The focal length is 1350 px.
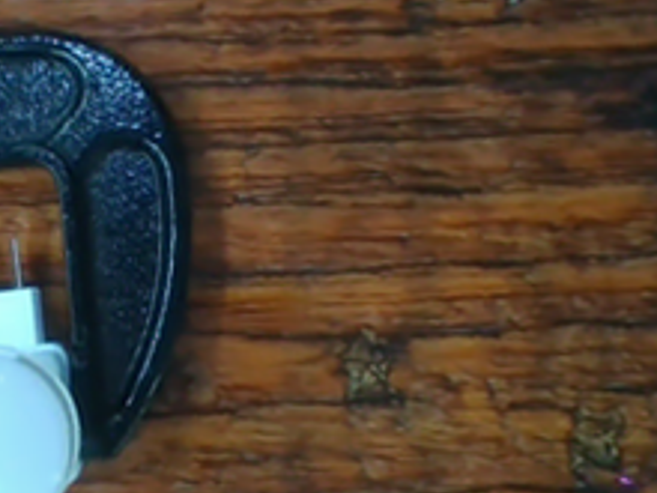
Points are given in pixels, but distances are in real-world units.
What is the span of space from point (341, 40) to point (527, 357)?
120 millimetres

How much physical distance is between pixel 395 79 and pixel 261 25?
4.8 cm

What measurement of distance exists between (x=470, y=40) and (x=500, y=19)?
0.012m

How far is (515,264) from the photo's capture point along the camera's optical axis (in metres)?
0.457

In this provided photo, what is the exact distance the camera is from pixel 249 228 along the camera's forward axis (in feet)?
1.459

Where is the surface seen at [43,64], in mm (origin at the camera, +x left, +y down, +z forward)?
(91, -59, 424)

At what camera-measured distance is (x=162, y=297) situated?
42.5cm

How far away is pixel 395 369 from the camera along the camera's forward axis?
450 millimetres

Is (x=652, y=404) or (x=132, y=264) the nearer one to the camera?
(x=132, y=264)

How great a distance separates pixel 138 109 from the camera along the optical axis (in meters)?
0.426

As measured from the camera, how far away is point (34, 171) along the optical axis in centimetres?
43.5

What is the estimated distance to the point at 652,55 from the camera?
0.466 m

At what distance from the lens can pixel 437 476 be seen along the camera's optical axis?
0.450 metres

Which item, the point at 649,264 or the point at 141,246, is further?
the point at 649,264

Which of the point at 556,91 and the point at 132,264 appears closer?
the point at 132,264

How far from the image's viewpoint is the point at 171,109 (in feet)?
1.452

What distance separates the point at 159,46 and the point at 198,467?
13.9cm

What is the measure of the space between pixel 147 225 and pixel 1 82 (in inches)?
2.60

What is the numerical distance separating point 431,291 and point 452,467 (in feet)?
0.188

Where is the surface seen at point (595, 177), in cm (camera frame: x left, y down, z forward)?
(-8.6, -2.3, 46.1)

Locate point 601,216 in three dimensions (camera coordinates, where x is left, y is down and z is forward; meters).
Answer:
(-0.088, -0.010, 0.461)
